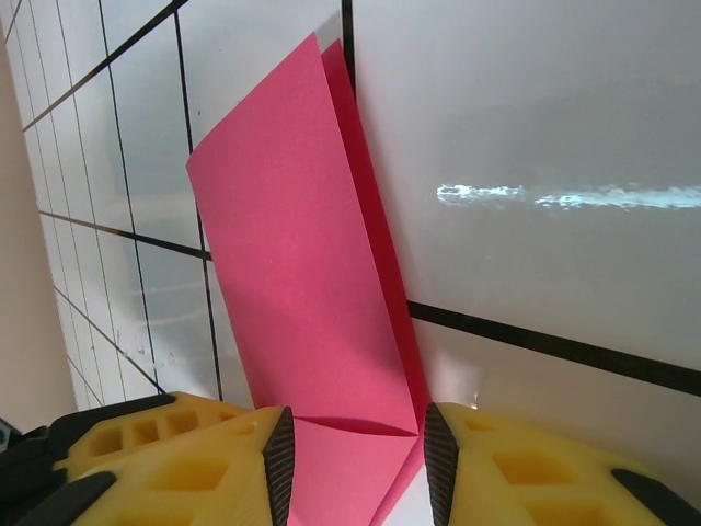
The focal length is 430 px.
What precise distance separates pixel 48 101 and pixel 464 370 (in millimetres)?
449

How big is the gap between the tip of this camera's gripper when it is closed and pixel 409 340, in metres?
0.03

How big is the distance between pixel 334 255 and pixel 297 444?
7.5 cm

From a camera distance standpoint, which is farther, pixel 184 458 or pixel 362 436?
pixel 362 436

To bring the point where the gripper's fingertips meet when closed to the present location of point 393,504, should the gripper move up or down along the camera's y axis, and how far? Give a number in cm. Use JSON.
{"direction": "down", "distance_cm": 3.2}

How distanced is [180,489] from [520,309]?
0.07 m

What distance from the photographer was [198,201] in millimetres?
174

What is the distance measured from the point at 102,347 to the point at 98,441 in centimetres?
30.0

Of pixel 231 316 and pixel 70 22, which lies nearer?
pixel 231 316

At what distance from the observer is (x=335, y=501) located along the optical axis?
142 mm

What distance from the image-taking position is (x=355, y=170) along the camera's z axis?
0.11m

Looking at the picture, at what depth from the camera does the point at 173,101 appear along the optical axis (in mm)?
185

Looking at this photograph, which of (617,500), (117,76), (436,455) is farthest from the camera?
(117,76)

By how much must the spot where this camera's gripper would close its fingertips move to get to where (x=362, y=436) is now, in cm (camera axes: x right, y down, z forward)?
(0.1, 1.4, 3.1)

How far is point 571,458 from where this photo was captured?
0.07 meters

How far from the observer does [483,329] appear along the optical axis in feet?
0.30

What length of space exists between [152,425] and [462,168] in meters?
0.14

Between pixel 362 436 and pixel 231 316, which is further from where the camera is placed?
pixel 231 316

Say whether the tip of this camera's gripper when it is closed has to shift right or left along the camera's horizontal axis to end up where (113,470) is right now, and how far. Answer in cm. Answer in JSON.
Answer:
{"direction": "left", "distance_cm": 3.8}

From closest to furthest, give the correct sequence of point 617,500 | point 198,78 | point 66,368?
point 617,500
point 198,78
point 66,368

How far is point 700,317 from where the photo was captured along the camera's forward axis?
63 millimetres

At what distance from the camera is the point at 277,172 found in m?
0.13

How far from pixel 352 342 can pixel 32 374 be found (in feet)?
2.21

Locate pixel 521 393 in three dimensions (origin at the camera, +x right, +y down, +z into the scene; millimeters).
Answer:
(35, 25, 87)

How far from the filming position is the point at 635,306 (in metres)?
0.07

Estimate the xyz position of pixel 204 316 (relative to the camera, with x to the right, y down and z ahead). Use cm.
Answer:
(-6.8, 2.3, 20.3)

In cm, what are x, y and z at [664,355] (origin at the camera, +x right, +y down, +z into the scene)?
(4.9, 1.4, 6.7)
